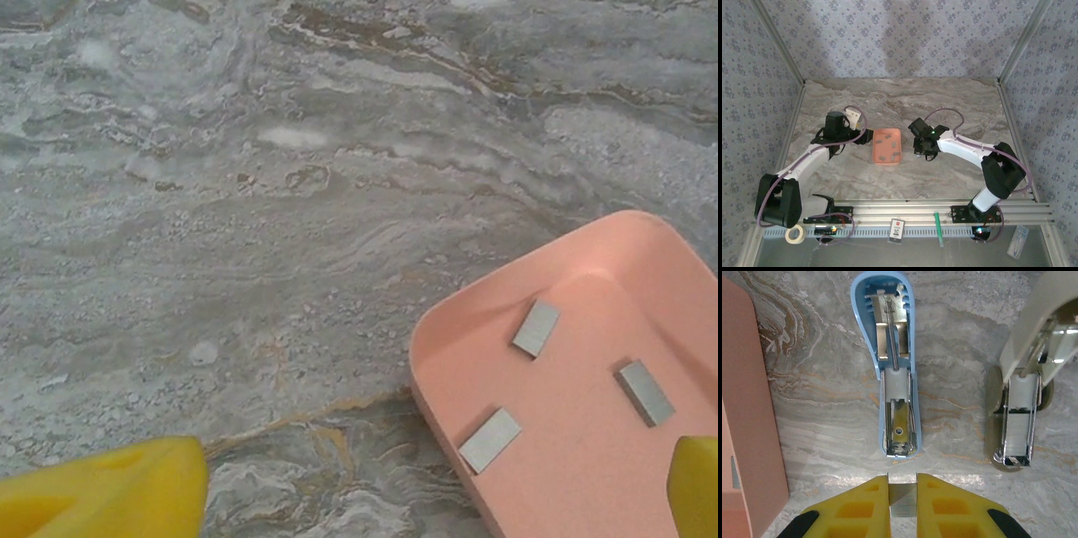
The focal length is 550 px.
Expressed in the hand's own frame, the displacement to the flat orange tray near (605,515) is 6.8 centimetres to the right, 11.3 centimetres down and 8.5 centimetres forward.
